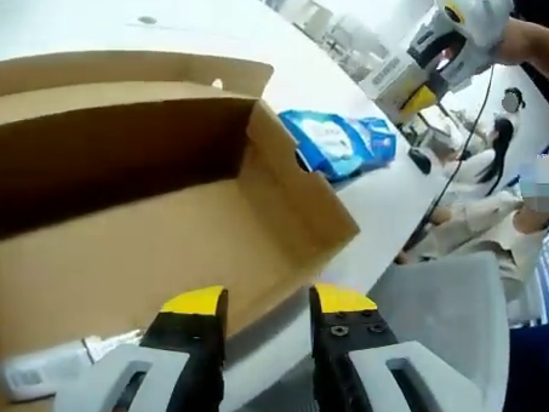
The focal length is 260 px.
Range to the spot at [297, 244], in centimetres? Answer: Its depth is about 24.7cm.
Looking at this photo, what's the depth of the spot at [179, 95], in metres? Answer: Looks like 0.183m.
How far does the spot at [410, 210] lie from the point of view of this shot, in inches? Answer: About 18.7in.
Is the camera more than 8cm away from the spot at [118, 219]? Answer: Yes.
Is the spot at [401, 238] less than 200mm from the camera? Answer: No.
